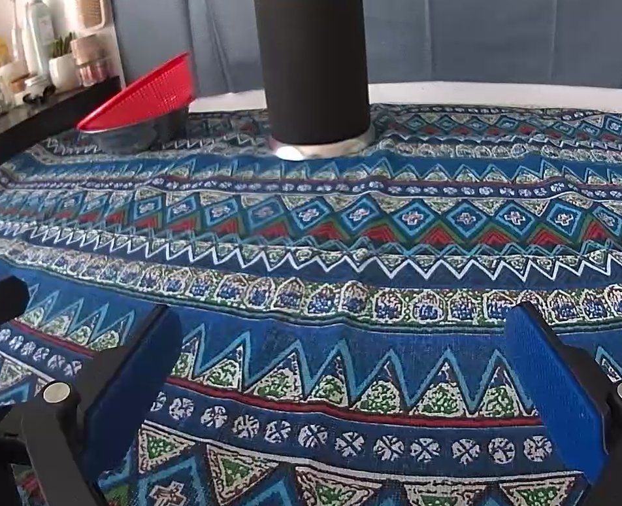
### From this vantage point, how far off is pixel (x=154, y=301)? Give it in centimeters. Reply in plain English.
Looking through the camera, pixel (x=154, y=301) is about 22.4 cm away.

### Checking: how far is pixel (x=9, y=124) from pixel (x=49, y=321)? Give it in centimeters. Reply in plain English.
A straight line from pixel (x=9, y=124) to pixel (x=49, y=321) would be 50.6 cm long.

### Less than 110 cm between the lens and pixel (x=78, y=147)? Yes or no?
yes

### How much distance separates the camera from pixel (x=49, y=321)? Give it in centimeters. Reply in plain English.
The depth of pixel (x=49, y=321) is 21.3 cm.

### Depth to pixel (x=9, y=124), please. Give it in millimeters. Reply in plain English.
From the viewpoint of this photo, pixel (x=9, y=124) is 503 mm away.

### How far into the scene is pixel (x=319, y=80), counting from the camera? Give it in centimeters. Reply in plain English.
Pixel (x=319, y=80) is at a depth of 33.9 cm.

